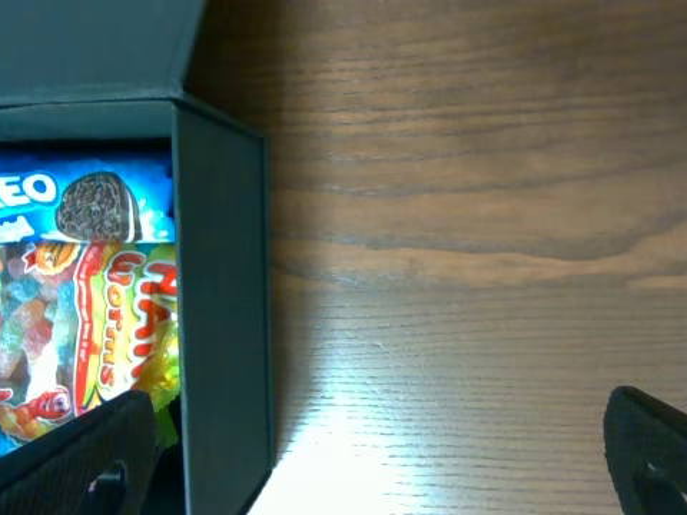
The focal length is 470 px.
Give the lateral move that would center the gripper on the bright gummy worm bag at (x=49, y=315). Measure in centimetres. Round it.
16 left
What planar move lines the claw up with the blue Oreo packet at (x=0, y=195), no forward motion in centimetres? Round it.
17 left; 1 up
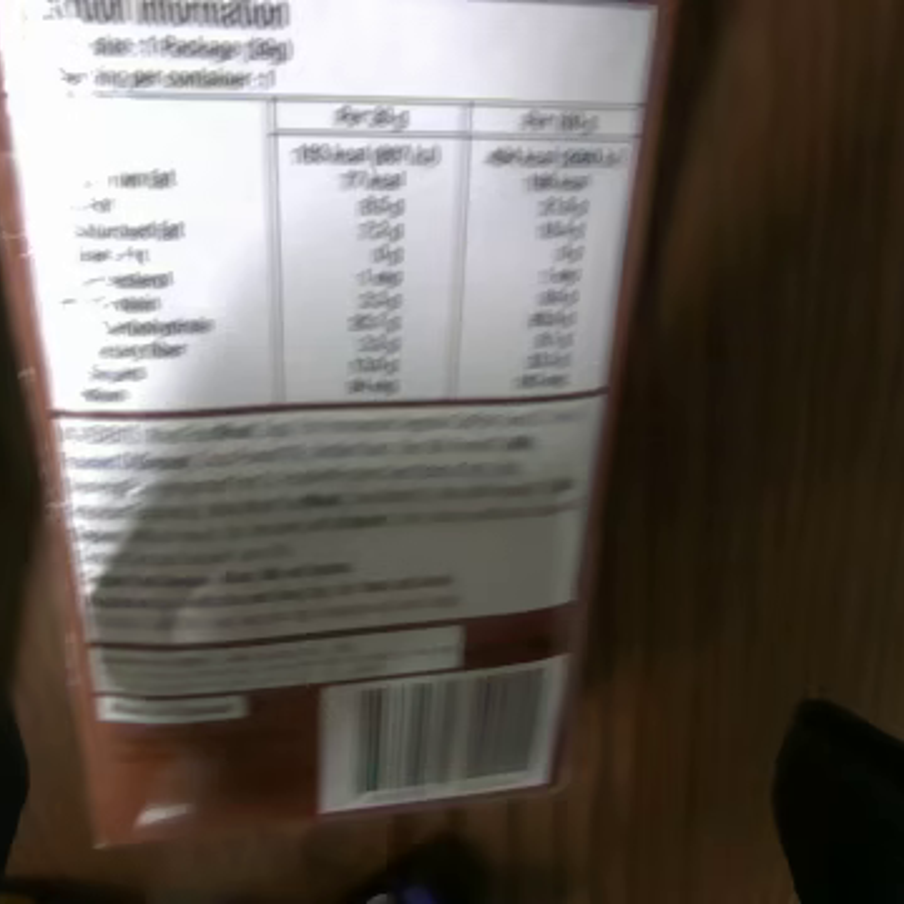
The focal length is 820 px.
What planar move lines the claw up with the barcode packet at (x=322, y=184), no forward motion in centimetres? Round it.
1 left; 6 up
